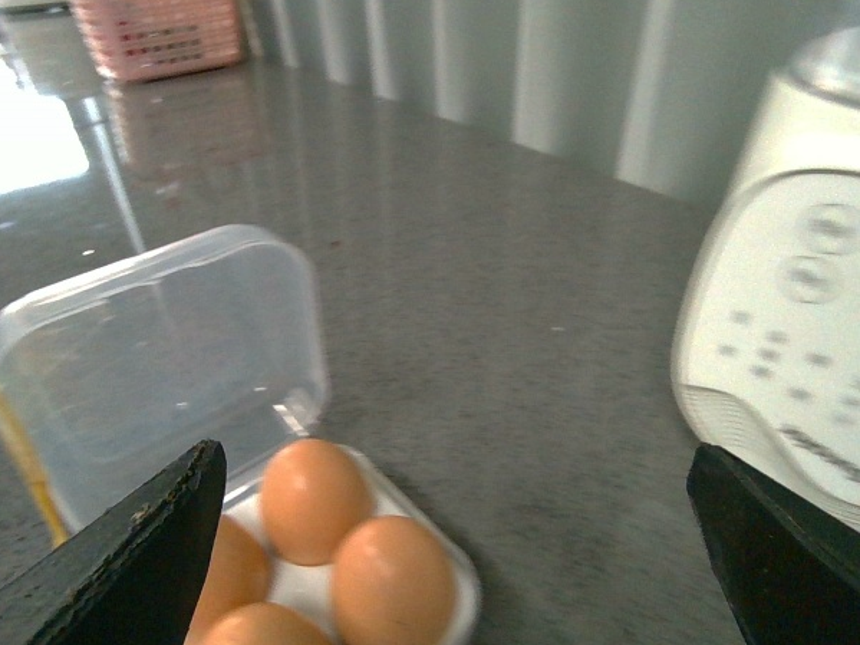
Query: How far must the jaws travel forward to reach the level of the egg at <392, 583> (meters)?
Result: 0.035 meters
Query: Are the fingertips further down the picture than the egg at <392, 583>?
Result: No
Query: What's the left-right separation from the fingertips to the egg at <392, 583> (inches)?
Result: Left: 0.4 inches
